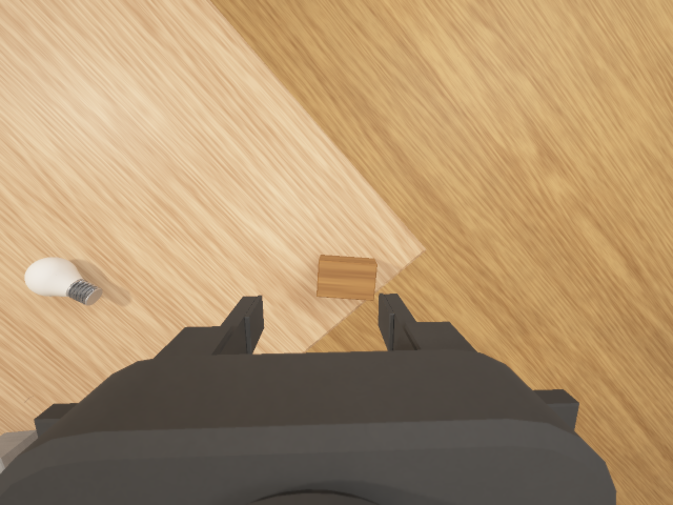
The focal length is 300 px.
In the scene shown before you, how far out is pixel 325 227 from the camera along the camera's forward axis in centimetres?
20.7

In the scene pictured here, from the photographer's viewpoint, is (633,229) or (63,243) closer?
(63,243)

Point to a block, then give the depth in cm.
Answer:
[346, 277], 19.4 cm

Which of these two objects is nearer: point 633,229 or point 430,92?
point 430,92

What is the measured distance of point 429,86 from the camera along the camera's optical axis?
0.84 meters

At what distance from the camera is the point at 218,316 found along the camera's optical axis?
8.73 inches

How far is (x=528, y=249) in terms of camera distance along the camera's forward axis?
0.93 metres

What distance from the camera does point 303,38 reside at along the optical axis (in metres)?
0.82

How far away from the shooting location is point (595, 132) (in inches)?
33.74

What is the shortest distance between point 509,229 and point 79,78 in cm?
100.7

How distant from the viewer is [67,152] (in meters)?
0.20

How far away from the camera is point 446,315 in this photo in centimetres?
97.4

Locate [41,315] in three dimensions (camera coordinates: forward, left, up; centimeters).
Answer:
(22.4, 22.1, -4.7)

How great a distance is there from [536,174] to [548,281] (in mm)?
340

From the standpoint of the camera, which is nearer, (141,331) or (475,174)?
(141,331)

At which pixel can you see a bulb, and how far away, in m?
(60,281), 0.196 m

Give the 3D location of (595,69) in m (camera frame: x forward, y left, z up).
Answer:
(0.825, -0.719, 0.506)

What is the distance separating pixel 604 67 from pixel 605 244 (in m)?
0.50

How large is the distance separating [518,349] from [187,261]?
110.6 centimetres
